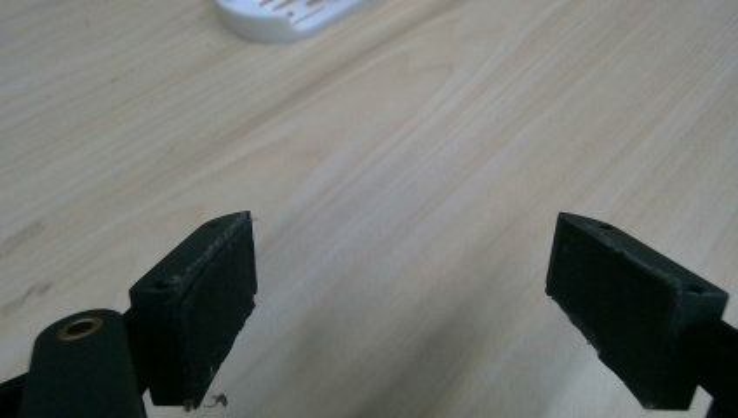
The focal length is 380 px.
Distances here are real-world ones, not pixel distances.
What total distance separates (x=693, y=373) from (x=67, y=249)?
0.189 meters

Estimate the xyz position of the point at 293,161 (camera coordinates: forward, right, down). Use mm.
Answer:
(160, -32, -20)

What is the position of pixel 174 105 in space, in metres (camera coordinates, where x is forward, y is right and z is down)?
(0.176, -0.091, -0.049)

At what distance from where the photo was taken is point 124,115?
17.4 cm

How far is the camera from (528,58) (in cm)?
18.8

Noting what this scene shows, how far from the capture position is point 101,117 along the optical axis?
0.568 feet

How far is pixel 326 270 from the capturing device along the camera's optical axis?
0.137 metres

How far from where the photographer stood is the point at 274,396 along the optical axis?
4.65 inches

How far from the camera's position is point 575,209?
14.7cm

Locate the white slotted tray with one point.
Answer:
[284, 16]

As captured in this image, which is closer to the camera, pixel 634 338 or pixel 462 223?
pixel 634 338

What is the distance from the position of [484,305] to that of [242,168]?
110mm

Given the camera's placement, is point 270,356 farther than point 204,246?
Yes

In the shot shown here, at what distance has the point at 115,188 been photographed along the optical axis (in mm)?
155

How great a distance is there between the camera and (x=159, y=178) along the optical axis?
0.157 meters

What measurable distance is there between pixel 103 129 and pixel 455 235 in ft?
0.531

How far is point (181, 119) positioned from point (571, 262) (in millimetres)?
166

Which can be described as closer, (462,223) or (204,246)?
(204,246)
